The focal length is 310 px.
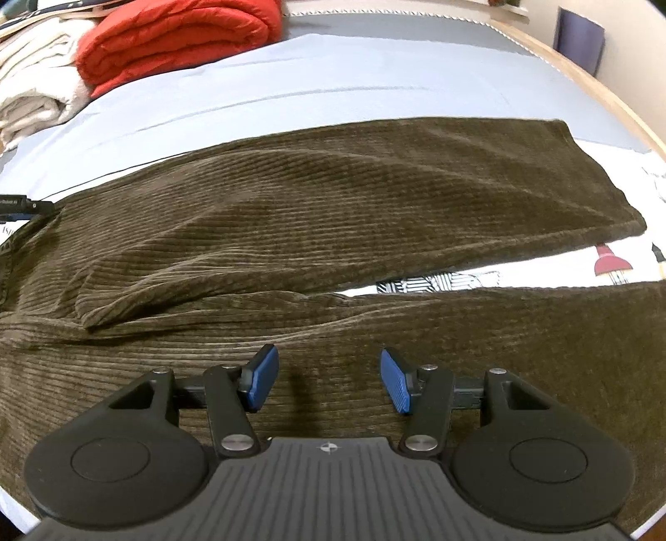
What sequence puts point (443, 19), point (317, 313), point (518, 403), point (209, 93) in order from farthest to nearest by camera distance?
point (443, 19)
point (209, 93)
point (317, 313)
point (518, 403)

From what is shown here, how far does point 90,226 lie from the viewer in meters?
0.286

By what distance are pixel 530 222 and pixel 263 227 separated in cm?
23.8

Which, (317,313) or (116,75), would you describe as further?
(116,75)

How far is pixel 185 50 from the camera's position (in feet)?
1.756

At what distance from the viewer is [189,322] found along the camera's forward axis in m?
0.200

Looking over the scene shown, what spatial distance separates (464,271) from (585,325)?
109 millimetres

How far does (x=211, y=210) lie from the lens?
25.2 cm

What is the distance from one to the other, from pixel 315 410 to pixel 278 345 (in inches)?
1.79

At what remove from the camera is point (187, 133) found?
1.277 feet

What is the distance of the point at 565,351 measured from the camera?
0.169 meters

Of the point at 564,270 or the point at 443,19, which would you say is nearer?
the point at 564,270

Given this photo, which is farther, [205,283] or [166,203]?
[166,203]

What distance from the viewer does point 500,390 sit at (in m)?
0.075

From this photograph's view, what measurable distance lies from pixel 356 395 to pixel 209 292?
11.7 cm

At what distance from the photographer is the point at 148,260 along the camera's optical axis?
230 millimetres

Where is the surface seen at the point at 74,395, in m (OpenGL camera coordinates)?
(-0.212, -0.100, -0.183)

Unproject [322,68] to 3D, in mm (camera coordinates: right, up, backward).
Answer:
(-8, 379, -476)

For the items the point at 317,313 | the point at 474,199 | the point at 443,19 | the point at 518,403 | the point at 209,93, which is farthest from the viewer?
the point at 443,19

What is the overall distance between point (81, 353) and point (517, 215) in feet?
1.312

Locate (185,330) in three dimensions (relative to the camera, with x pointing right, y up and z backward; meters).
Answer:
(-0.100, -0.038, -0.203)

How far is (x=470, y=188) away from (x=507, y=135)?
14.4 cm

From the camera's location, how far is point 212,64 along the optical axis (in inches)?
21.40
